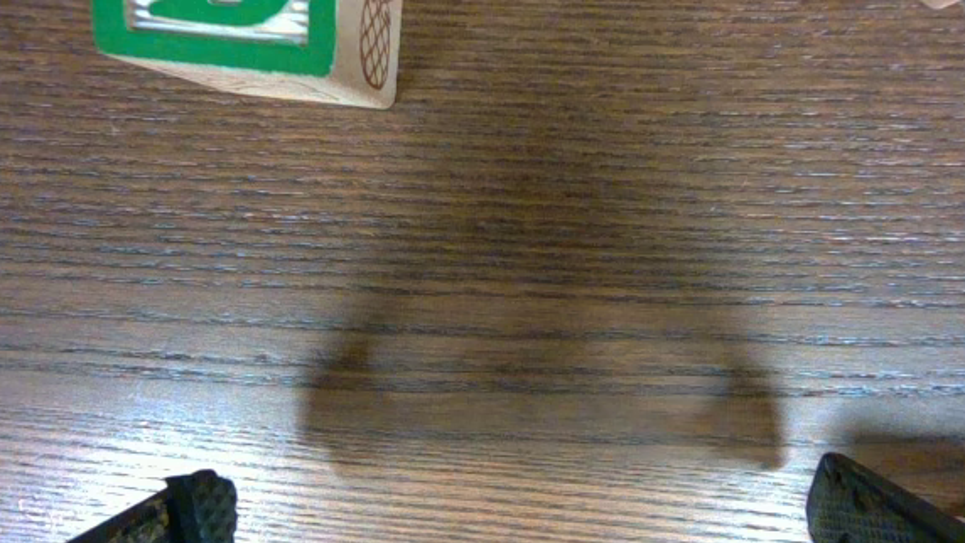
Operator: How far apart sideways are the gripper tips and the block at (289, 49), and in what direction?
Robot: 2.5 cm left
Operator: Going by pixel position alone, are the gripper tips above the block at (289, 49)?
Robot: no
